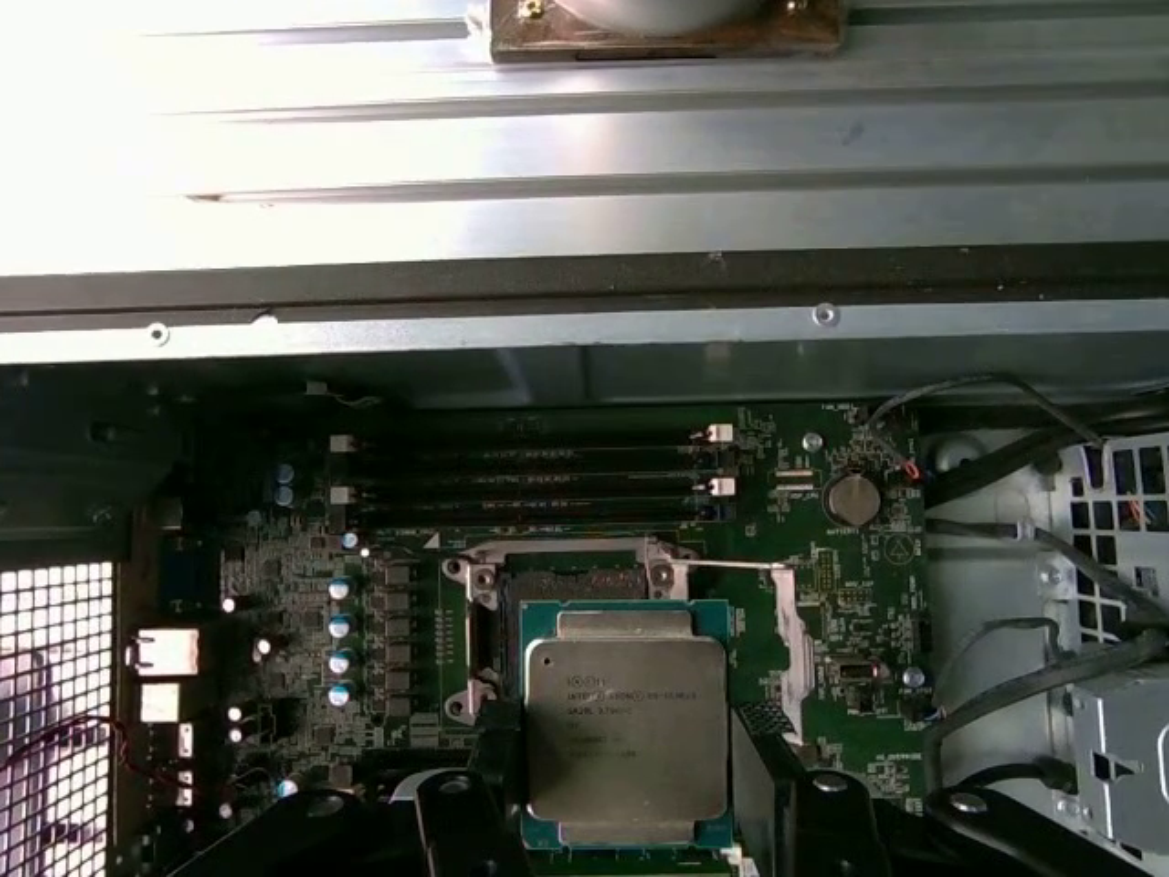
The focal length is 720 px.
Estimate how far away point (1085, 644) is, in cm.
28.0
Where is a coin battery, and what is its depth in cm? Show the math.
Pixel: (853, 499)
Endpoints: (840, 475), (864, 524)
Span in pixels = √((864 - 840)² + (524 - 475)²) = 55 px
Actual span ≈ 2.2 cm
Distance = focal length · actual span / span in pixels = 720 · 2.2 / 55 = 28.8 cm
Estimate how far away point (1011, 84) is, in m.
0.312
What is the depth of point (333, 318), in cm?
15.0
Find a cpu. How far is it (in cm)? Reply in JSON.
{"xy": [625, 722], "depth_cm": 15.0}
